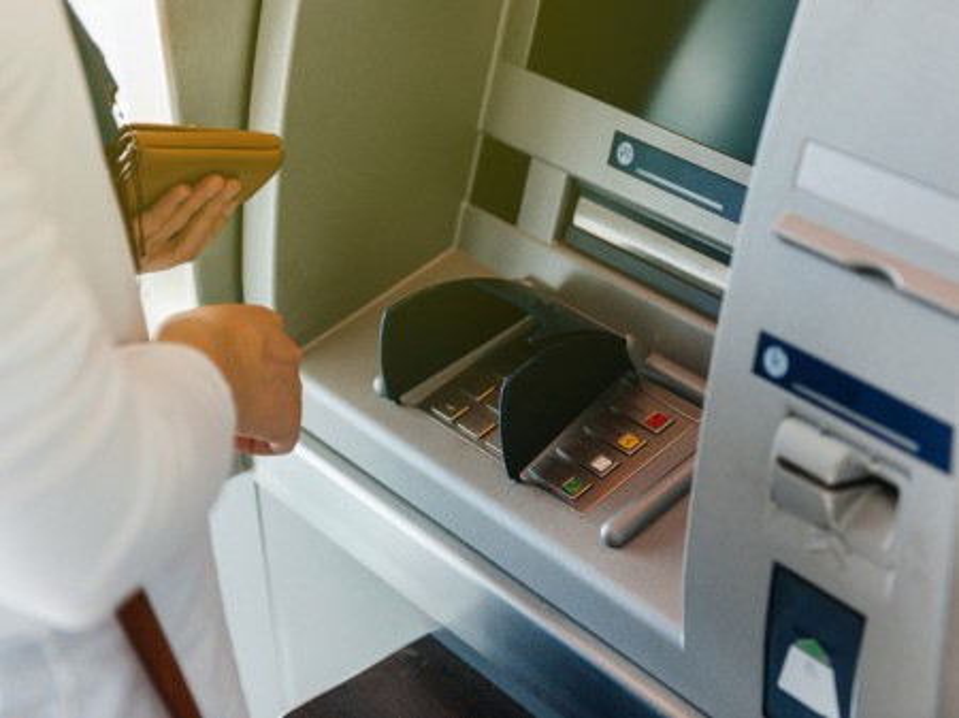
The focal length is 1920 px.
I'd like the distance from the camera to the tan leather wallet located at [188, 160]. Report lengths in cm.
115.3 centimeters.
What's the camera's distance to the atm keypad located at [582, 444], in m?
1.297 meters.
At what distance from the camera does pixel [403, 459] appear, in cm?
131.1 centimeters.
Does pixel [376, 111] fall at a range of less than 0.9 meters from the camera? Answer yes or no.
No.
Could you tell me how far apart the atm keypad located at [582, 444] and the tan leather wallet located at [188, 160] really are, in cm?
33.4 centimeters.
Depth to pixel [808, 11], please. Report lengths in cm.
92.8 centimeters.
